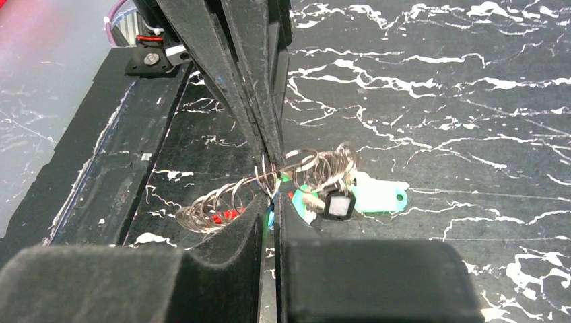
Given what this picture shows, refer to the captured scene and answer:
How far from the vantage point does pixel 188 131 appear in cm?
31.1

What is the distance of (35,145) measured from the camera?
329 mm

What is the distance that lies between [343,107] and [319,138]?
46 millimetres

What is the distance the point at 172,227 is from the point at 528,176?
1.014 feet

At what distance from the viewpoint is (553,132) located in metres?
0.26

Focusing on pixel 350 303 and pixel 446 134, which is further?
pixel 446 134

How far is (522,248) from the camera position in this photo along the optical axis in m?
0.22

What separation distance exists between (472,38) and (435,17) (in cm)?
5.4

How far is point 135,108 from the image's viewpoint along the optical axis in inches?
13.47

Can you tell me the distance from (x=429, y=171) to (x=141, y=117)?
0.31 meters

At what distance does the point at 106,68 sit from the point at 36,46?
0.15m

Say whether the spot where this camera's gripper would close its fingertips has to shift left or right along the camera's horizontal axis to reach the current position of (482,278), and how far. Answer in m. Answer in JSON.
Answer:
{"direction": "right", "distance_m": 0.029}

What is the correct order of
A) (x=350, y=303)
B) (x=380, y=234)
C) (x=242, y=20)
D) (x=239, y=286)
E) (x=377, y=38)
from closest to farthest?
(x=350, y=303)
(x=239, y=286)
(x=242, y=20)
(x=380, y=234)
(x=377, y=38)

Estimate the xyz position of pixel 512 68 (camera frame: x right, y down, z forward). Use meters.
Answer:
(0.237, -0.100, 0.302)

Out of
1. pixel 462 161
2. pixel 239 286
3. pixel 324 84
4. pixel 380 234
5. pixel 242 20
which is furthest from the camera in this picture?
pixel 324 84

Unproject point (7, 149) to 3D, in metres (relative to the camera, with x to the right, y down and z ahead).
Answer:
(-0.320, -0.018, 0.332)

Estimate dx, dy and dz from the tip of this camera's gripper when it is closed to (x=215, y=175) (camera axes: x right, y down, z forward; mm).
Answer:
(-60, -7, 131)

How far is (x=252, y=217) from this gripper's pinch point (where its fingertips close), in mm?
44

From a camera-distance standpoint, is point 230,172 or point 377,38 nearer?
point 230,172

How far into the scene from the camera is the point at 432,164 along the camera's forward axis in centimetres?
25.9

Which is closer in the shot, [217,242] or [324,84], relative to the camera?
[217,242]

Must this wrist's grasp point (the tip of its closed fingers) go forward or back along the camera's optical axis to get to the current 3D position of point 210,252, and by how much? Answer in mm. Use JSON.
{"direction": "back", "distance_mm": 77}

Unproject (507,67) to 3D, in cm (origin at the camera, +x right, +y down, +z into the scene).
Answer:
(23.3, -10.2, 30.4)

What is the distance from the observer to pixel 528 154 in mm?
253

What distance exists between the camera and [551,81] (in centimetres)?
28.9

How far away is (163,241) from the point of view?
253mm

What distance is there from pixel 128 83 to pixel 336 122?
262 millimetres
